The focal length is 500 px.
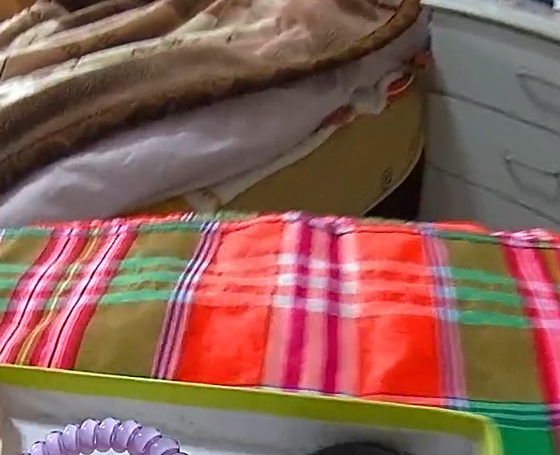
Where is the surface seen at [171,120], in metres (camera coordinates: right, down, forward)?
(-0.113, -0.121, 0.537)

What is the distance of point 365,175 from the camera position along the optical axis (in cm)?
79.2

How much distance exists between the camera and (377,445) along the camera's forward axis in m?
0.171

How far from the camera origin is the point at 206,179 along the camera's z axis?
57.4cm

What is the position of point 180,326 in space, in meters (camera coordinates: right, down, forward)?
(-0.048, 0.047, 0.235)

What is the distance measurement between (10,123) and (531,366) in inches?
20.67

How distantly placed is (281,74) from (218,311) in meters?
0.414

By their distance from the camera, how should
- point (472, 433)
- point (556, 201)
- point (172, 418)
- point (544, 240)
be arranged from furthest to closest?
point (556, 201)
point (544, 240)
point (172, 418)
point (472, 433)

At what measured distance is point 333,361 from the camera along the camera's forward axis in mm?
220

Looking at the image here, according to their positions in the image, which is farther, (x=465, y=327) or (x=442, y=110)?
(x=442, y=110)

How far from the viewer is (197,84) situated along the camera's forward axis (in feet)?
1.830

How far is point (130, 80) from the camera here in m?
0.561

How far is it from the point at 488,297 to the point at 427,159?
65.0 cm

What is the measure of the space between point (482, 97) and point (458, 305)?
0.597 metres

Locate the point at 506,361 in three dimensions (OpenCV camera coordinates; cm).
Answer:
(11.2, 5.7, 22.0)

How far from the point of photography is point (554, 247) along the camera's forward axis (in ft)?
0.958

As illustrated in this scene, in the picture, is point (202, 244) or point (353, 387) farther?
point (202, 244)

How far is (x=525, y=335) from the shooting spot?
232mm

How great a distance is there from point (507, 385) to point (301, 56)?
1.715 feet

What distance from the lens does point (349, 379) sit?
215mm

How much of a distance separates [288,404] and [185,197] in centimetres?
43.0

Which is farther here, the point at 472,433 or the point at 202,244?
the point at 202,244

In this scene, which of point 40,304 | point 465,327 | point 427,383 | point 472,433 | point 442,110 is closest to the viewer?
point 472,433
